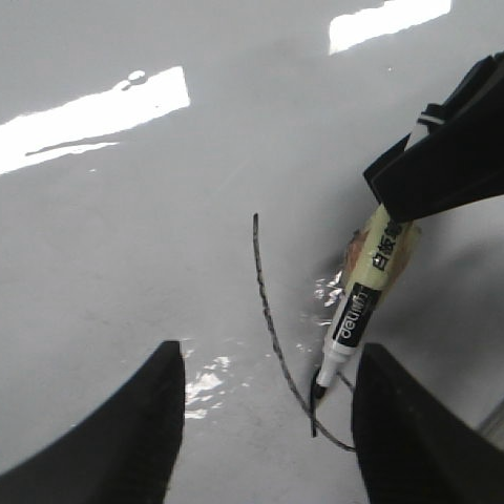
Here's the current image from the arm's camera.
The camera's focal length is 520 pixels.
the marker at (361, 311) lateral offset from jaws: 4.0 centimetres right
jaw tips to the long curved stroke at (266, 308) forward along the approach axis: 11.7 centimetres
